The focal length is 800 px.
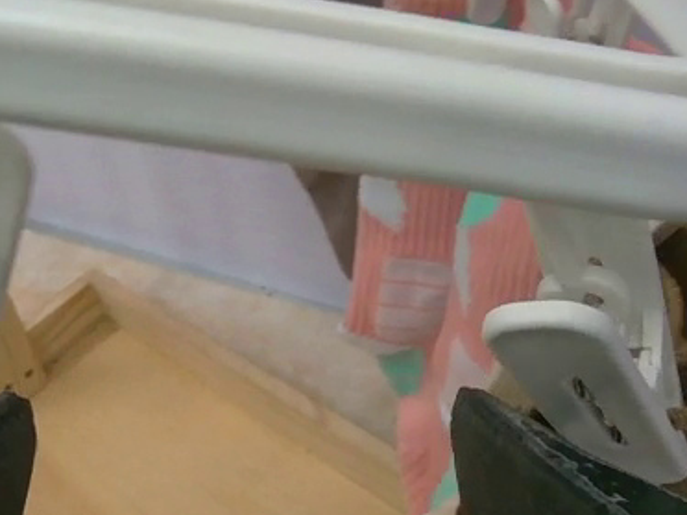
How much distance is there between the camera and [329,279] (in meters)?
0.705

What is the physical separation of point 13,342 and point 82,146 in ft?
0.736

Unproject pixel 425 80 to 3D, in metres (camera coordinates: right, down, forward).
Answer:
(0.011, -0.024, 0.112)

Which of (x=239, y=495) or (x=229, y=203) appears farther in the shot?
(x=229, y=203)

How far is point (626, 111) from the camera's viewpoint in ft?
0.376

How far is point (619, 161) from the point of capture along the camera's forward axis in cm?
11.6

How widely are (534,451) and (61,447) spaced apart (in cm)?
58.1

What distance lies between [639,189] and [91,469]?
22.30 inches

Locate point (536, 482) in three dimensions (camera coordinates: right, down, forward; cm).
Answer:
(2.6, 3.0, 10.9)

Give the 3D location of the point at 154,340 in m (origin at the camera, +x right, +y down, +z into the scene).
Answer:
(-0.166, 0.073, 0.683)

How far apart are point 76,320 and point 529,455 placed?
2.095ft

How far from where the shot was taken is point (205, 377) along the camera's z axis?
0.646m

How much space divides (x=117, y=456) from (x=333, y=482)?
17.4cm

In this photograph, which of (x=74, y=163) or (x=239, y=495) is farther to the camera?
(x=74, y=163)

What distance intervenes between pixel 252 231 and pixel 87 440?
0.232 m

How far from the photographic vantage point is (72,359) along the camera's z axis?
69.1cm

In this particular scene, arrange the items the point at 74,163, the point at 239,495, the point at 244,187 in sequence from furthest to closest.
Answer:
the point at 74,163
the point at 244,187
the point at 239,495

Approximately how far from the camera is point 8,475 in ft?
0.415

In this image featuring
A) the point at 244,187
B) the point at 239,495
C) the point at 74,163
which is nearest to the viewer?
the point at 239,495

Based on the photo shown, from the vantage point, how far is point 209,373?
0.639 meters

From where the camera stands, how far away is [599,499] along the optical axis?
0.095m

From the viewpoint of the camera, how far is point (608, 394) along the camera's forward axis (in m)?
0.141
